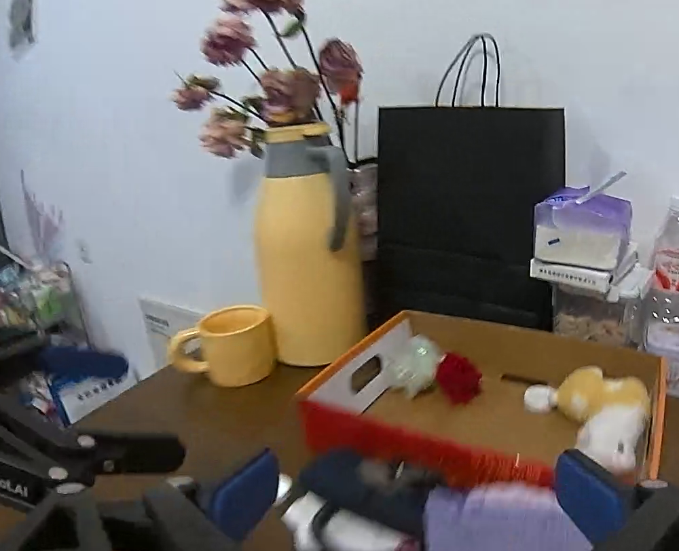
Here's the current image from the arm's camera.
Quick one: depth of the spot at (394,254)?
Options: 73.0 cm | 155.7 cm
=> 73.0 cm
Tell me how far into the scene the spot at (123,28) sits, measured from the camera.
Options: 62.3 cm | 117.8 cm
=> 117.8 cm
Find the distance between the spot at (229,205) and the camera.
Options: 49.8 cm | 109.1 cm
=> 109.1 cm
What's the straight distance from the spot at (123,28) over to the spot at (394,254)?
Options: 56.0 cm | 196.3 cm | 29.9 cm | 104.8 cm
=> 104.8 cm
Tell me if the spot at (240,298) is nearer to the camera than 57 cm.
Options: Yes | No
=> No
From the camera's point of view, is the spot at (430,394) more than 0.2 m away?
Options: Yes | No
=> Yes
